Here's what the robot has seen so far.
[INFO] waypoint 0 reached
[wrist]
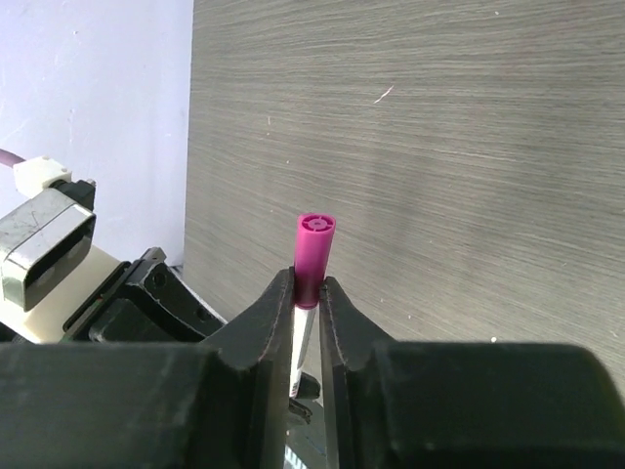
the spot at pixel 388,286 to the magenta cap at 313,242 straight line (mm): 270
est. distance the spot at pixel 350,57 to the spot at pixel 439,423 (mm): 408
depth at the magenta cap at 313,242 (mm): 127
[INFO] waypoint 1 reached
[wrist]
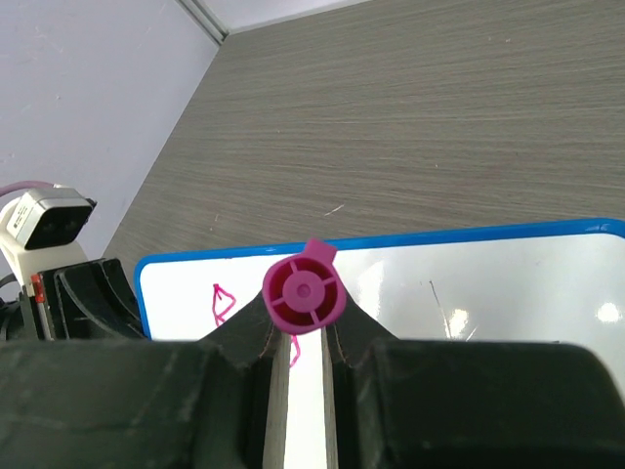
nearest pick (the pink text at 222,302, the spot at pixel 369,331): spot at pixel 369,331
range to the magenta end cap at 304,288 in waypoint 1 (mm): 85
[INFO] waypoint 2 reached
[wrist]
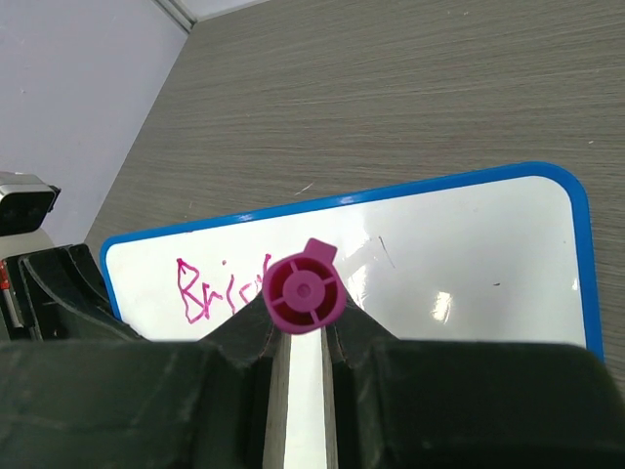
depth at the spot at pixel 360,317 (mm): 96
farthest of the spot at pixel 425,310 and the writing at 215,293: writing at 215,293
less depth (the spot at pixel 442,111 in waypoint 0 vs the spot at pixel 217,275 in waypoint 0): spot at pixel 442,111 in waypoint 0
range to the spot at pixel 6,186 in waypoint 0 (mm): 582
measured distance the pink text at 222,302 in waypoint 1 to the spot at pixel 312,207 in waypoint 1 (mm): 203
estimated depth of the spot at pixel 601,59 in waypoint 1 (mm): 319
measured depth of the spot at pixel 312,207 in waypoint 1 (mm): 423
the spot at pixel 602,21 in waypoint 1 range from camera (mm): 333
